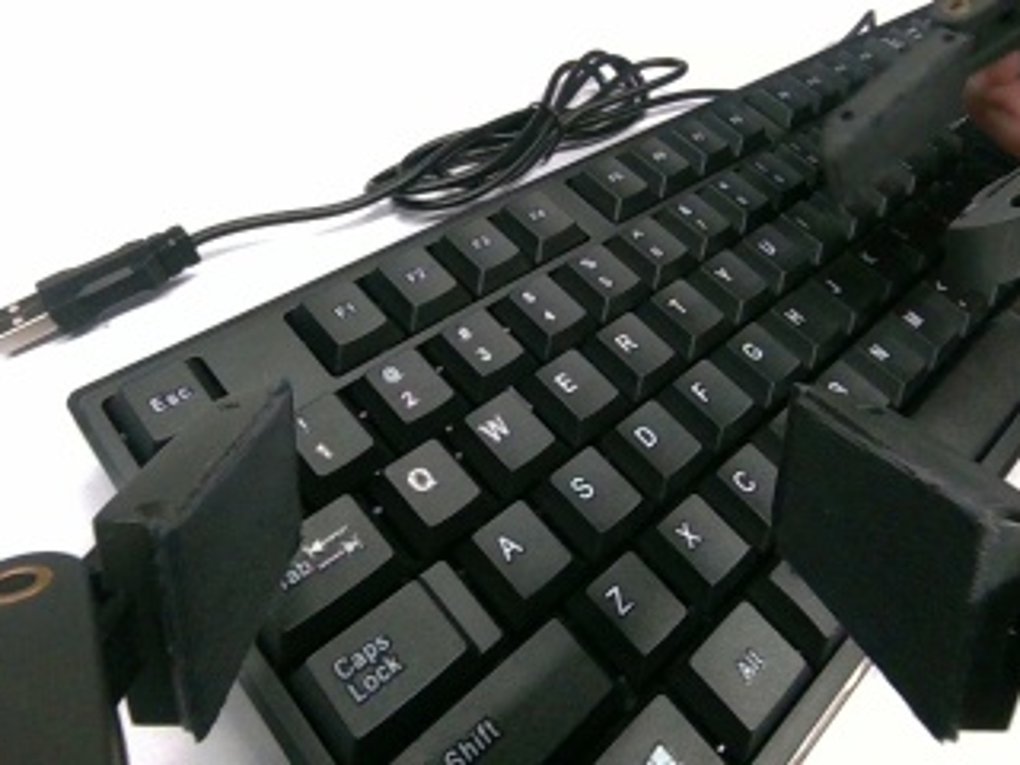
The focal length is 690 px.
How far back from the lens is the USB plug? No need to be exact. Tell me briefly. -> I'd say 15 cm.
So how far is the USB plug at (81, 288) from the letter keys at (553, 559)? No need to be exact. Tell me briefly. -> Roughly 12 cm in a straight line.
Work out how far the letter keys is from the camera's viewpoint. No need to be exact. Tell me briefly. -> Roughly 12 cm.
